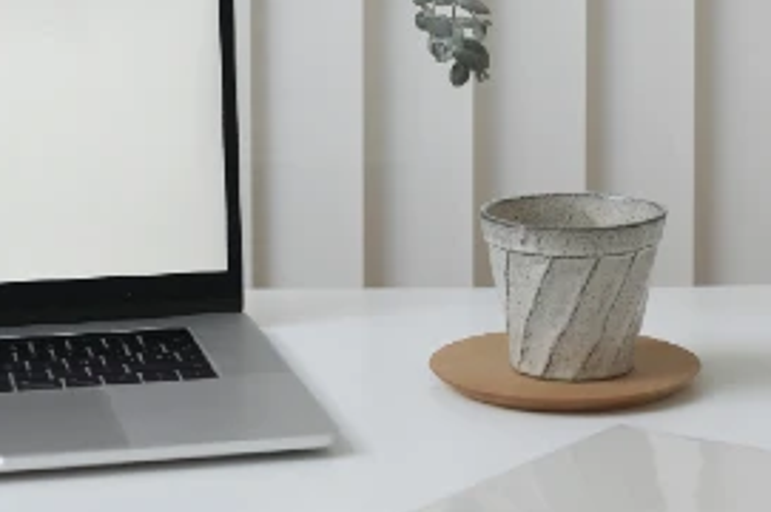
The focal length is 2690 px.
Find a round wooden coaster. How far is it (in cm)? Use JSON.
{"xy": [533, 393], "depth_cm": 123.2}
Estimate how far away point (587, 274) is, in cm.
124.6
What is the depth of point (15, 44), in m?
1.38
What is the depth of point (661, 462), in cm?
113.2
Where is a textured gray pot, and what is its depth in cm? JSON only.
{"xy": [573, 280], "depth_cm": 124.7}
